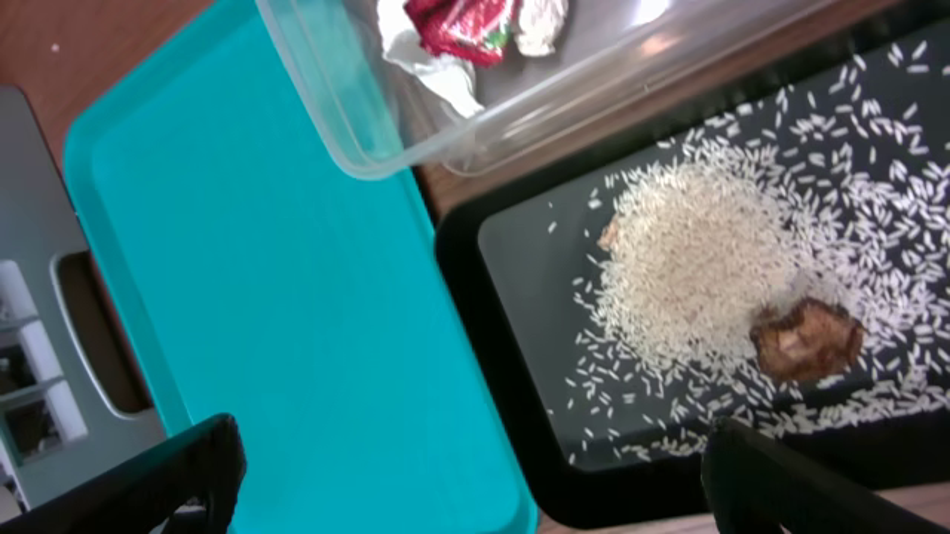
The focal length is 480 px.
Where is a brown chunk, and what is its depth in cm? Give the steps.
Pixel: (809, 341)
Opposite edges: (797, 306), (821, 377)
Apparent span = √((821 - 797)² + (377 - 306)²) = 75 px
Physical span ≈ 3.5 cm
Distance from the camera = focal length × physical span / apparent span = 480 × 3.5 / 75 = 22.4 cm
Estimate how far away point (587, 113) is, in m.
0.260
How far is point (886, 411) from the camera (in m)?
0.231
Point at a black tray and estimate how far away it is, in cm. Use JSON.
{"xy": [885, 453], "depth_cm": 23.3}
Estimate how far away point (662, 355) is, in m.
0.264
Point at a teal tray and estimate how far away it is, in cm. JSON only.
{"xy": [261, 252], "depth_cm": 35.7}
